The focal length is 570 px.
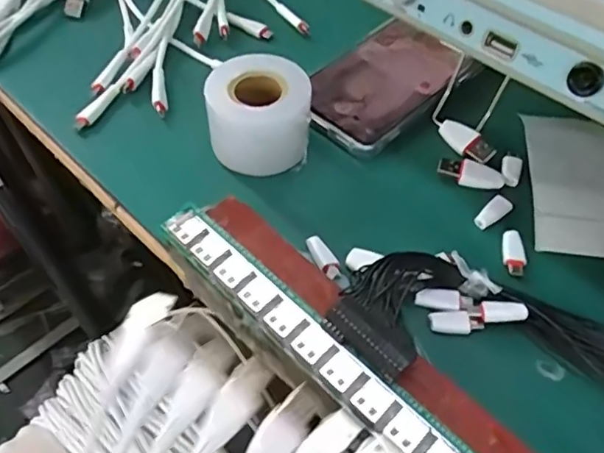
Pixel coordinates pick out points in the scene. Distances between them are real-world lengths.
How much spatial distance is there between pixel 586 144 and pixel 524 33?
0.129 metres

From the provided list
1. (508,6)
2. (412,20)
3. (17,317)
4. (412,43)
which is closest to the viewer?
(508,6)

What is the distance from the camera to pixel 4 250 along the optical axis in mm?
1283

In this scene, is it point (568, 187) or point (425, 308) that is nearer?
point (425, 308)

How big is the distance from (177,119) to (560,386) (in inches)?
10.26

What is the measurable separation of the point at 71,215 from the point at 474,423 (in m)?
1.227

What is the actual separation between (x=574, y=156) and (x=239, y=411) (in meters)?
0.243

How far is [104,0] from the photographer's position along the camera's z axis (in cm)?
43.8

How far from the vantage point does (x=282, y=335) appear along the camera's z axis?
0.241m

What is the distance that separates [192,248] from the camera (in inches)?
10.61

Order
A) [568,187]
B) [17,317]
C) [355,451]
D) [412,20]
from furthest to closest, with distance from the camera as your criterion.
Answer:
1. [17,317]
2. [568,187]
3. [412,20]
4. [355,451]

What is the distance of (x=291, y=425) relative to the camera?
8.63 inches

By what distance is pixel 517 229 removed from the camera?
0.301m

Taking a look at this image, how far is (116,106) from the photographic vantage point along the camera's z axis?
0.361 meters

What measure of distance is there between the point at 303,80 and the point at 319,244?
0.096 metres

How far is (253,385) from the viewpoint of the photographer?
22.9 centimetres

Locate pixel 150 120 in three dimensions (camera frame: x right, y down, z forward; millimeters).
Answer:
(-95, -66, 354)

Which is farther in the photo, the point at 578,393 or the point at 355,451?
the point at 578,393

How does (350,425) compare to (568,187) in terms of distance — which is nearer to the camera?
(350,425)

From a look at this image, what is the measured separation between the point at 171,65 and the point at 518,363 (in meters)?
0.286

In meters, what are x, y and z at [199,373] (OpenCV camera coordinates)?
(-0.041, 0.059, 0.229)

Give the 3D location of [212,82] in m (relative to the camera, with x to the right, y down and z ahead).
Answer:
(-0.050, -0.080, 0.314)

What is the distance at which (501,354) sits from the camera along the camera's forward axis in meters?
0.264
